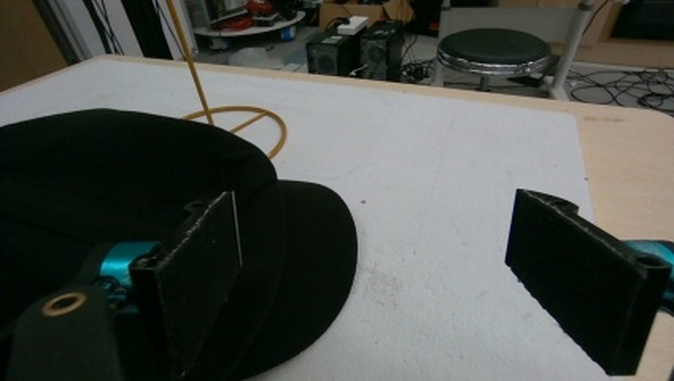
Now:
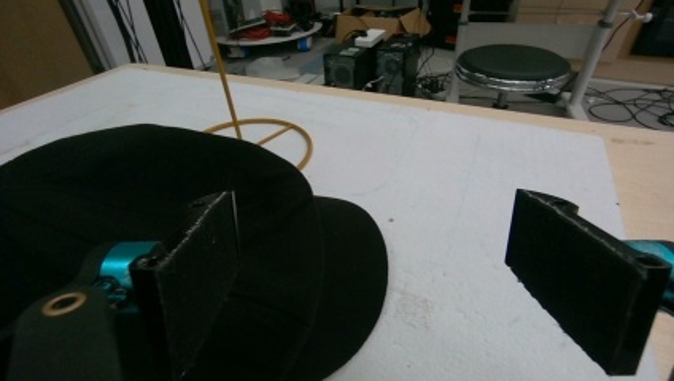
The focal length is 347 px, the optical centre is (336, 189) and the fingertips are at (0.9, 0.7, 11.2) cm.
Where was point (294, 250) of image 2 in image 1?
[255, 230]
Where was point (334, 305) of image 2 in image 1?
[302, 286]
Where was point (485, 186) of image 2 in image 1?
[458, 166]
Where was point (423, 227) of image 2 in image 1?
[395, 208]
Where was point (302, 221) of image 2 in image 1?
[264, 202]
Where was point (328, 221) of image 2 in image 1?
[293, 203]
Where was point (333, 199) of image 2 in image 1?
[304, 183]
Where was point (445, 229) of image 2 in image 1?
[417, 209]
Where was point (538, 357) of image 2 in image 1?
[503, 329]
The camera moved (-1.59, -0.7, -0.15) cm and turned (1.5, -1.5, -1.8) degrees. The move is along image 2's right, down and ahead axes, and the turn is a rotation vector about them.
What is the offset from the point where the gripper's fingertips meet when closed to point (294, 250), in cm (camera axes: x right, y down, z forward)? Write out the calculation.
In image 1: (255, 230)
Lens distortion: small
With the camera's turn undone = (255, 230) rotated by (-1.5, 1.5, 1.8) degrees = (263, 237)
Disparity in x = 263 - 294 = -31 px
Pixels from centre = 263 - 336 = -73 px
Depth = (focal length * move right - pixels from centre * move ahead) / disparity = (347 * (-1.59) - (-73) * (-0.15)) / (-31) = (-551.73 - 10.95) / (-31) = -562.68 / (-31) = 18.2 cm
Right of the camera = (x - centre x) * depth / focal length = (294 - 336) * 18.2 / 347 = -2.2 cm
Down from the camera = (y - centre y) * depth / focal length = (250 - 189) * 18.2 / 347 = 3.2 cm
Offset = (right, down, depth) - fingertips = (-2.2, 3.2, 18.2) - (0.9, 0.7, 11.2) = (-3.1, 2.5, 7.0) cm
Would closing now pinch that exact spot? no
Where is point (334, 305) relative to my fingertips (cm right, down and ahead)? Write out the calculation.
In image 1: (302, 286)
Lens distortion: small
With the camera's turn undone = (302, 286) rotated by (-1.5, 1.5, 1.8) degrees = (308, 295)
Disparity in x = 308 - 334 = -26 px
Pixels from centre = 308 - 336 = -28 px
Depth = (focal length * move right - pixels from centre * move ahead) / disparity = (347 * (-1.59) - (-28) * (-0.15)) / (-26) = (-551.73 - 4.2) / (-26) = -555.93 / (-26) = 21.4 cm
Right of the camera = (x - centre x) * depth / focal length = (334 - 336) * 21.4 / 347 = -0.1 cm
Down from the camera = (y - centre y) * depth / focal length = (305 - 189) * 21.4 / 347 = 7.2 cm
Offset = (right, down, depth) - fingertips = (-0.1, 7.2, 21.4) - (0.9, 0.7, 11.2) = (-1.0, 6.5, 10.2) cm
Would closing now pinch that exact spot? no
